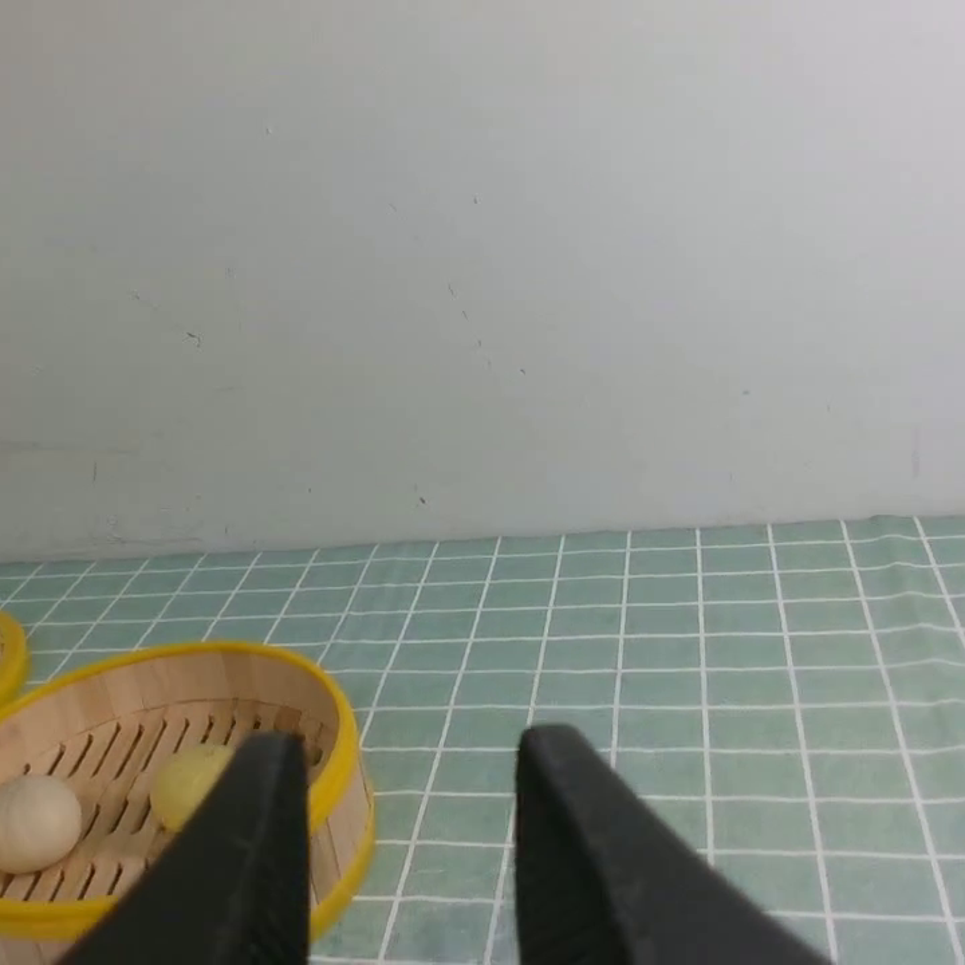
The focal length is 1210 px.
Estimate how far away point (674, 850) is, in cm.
9.1
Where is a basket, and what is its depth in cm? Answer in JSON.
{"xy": [168, 698], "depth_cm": 72.8}
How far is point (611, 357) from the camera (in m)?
0.854
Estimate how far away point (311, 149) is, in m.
0.829
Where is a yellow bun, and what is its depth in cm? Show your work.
Pixel: (192, 761)
Endpoints: (158, 816), (211, 745)
Size in the image = √((211 − 158)² + (816 − 745)²) = 89 px
Physical size ≈ 4.8 cm
Depth = focal length × physical size / size in the image = 1210 × 4.8 / 89 = 65.3 cm
